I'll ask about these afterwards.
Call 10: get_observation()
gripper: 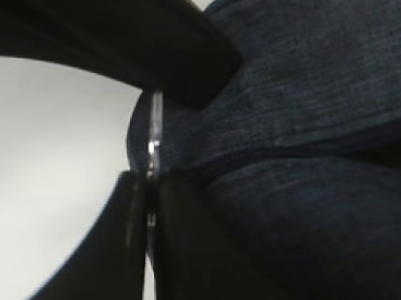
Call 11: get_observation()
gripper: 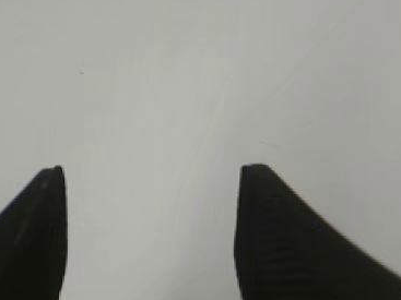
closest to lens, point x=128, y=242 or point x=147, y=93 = Point x=128, y=242.
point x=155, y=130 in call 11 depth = 15.8 inches.
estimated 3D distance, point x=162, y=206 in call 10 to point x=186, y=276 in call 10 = 0.9 inches.
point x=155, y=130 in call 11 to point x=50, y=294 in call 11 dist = 11.7 inches.
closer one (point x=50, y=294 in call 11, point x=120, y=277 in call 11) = Point x=50, y=294 in call 11.
